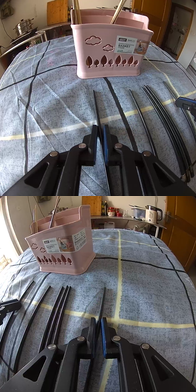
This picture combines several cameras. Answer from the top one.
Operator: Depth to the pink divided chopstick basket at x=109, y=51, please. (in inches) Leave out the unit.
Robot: 5.8
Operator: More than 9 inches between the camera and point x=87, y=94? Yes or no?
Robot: no
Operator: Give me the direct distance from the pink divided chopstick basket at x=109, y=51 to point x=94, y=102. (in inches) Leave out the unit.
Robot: 3.6
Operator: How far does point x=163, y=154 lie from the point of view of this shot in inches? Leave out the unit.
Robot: 3.8
